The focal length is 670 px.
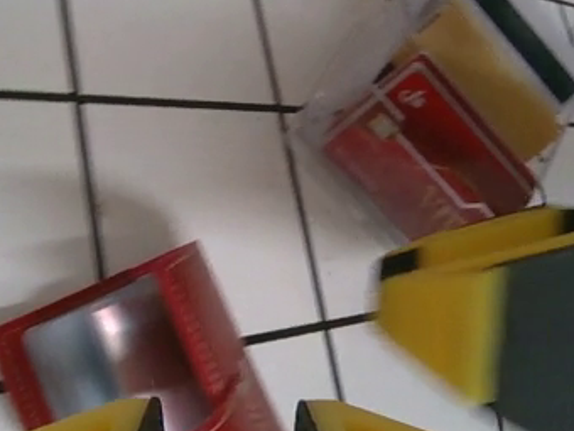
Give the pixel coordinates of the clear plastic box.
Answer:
(355, 85)

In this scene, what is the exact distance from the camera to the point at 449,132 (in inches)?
11.97

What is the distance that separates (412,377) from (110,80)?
0.19m

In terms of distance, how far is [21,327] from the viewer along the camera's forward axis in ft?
0.67

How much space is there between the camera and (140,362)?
0.21m

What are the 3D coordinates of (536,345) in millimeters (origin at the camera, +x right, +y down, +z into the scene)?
(57, 30, 162)

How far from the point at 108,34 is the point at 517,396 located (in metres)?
0.20

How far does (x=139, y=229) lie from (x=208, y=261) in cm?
3.2

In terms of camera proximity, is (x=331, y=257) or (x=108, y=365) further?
(x=331, y=257)

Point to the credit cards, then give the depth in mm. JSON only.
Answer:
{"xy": [443, 124], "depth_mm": 302}

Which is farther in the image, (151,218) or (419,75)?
(419,75)

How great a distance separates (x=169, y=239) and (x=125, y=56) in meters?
0.08

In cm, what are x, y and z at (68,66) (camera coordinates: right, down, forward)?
(-8.4, -5.7, 24.7)

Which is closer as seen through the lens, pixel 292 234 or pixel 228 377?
pixel 228 377

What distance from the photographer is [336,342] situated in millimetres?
296

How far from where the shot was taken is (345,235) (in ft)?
1.03

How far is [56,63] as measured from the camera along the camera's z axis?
0.800ft

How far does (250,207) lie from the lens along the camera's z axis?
285mm

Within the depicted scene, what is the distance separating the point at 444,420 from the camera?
1.071 ft
